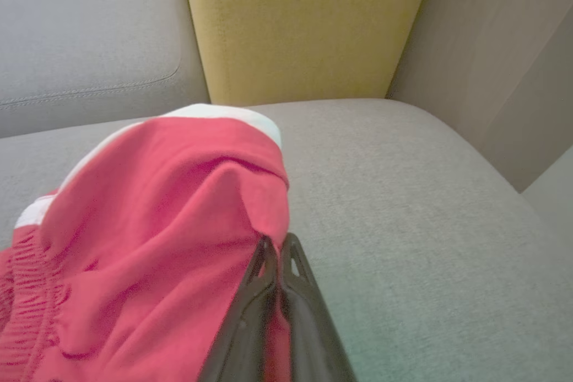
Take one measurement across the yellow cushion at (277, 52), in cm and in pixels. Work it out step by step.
True span ≈ 30.2 cm
Opposite edges: (200, 52), (400, 52)
Span in the image = 400 - 200 = 200 px
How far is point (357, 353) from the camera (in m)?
0.160
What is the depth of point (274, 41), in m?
0.344
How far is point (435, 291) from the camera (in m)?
0.187
